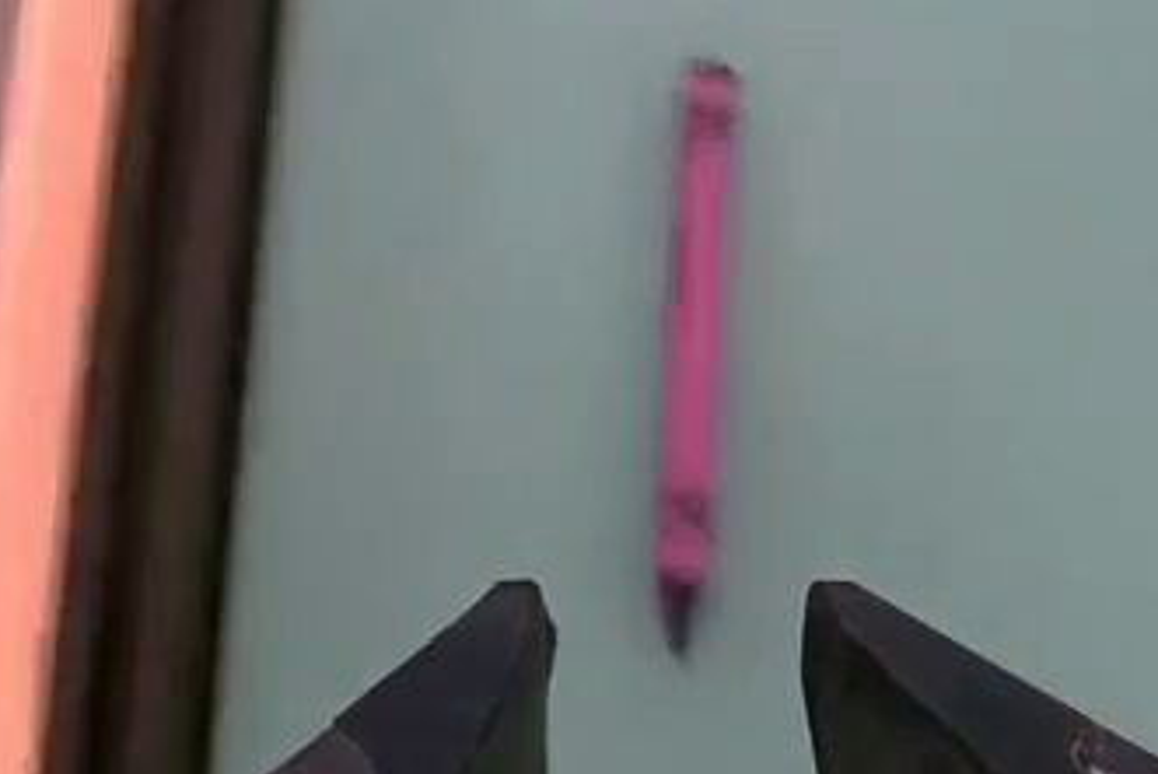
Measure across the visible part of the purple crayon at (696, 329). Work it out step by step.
Actual size ≈ 9.4 cm
Endpoints: (678, 653), (712, 65)
Apparent size = √((712 − 678)² + (653 − 65)²) = 589 px
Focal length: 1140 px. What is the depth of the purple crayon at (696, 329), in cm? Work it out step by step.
Distance = focal length × actual size ÷ apparent size = 1140 × 9.4 ÷ 589 = 18.2 cm
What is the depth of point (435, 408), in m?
0.181
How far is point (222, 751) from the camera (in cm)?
17.4
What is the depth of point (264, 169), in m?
0.187
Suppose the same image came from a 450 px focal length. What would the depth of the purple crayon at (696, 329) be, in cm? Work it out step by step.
Distance = focal length × actual size ÷ apparent size = 450 × 9.4 ÷ 589 = 7.2 cm
